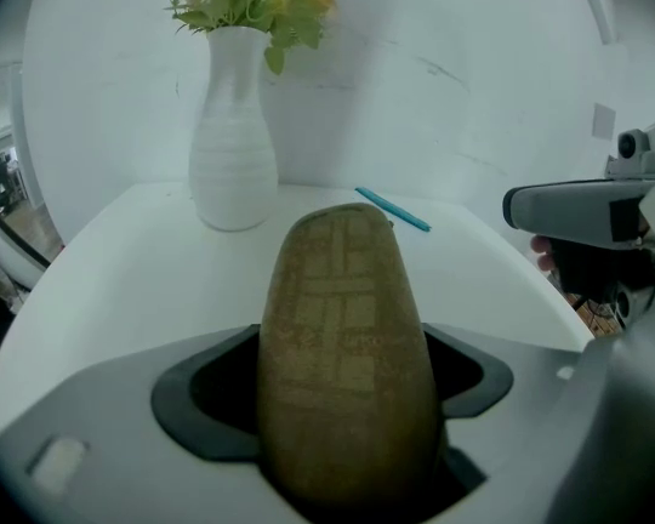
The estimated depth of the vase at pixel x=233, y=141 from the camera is 133 mm.
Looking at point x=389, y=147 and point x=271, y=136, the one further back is point x=389, y=147.
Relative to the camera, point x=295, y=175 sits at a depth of 306 mm.
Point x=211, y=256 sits 167 mm from the camera.
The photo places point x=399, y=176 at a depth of 344 mm.
